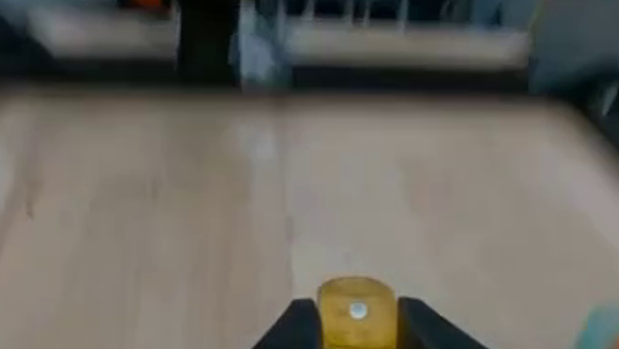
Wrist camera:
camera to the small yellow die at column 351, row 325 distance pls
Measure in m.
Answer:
0.102 meters
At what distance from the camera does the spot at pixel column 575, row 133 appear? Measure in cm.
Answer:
57.6 centimeters
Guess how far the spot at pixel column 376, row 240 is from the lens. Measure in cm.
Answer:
41.7 centimeters
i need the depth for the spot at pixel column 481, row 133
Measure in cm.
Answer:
55.9 centimeters
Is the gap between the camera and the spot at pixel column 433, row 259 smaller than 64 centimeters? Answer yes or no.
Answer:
yes
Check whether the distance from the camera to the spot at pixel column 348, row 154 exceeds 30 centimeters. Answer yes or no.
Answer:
yes
